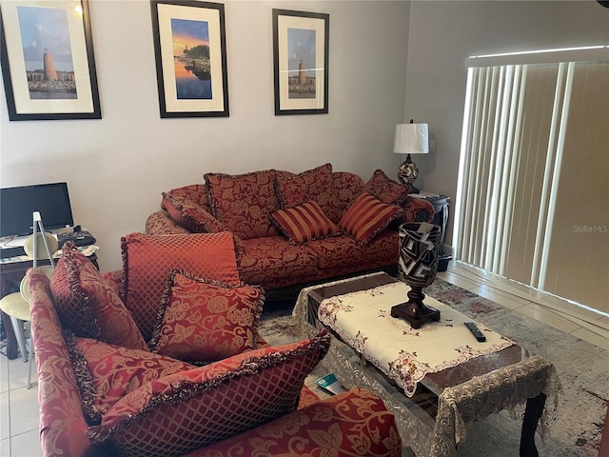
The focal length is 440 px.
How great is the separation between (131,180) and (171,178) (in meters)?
0.32

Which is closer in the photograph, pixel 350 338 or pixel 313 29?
pixel 350 338

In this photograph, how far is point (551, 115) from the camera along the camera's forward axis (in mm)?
3283

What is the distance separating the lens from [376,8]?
4.30 m

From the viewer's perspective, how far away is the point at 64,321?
59.9 inches

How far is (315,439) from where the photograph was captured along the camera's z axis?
1.09 meters

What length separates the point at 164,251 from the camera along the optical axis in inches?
81.2

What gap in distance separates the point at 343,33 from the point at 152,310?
10.8 feet

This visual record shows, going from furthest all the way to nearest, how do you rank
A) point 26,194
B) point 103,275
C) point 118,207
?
1. point 118,207
2. point 26,194
3. point 103,275

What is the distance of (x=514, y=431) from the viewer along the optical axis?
212cm

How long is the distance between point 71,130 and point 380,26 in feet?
9.82

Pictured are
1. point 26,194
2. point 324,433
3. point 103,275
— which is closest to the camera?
point 324,433

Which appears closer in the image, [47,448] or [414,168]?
[47,448]

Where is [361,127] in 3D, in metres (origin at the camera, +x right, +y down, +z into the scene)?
(0.58, -1.04, 4.53)

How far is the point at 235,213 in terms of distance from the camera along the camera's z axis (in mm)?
3523

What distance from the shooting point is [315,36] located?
13.2 feet

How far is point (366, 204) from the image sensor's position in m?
3.65

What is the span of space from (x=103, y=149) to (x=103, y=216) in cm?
53

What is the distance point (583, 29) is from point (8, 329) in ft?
14.0

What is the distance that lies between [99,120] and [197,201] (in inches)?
36.9

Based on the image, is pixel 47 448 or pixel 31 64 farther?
pixel 31 64

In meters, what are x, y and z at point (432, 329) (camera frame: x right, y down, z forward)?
(0.61, 0.48, 2.10)

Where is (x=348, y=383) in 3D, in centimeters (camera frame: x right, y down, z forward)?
(23, 79, 227)
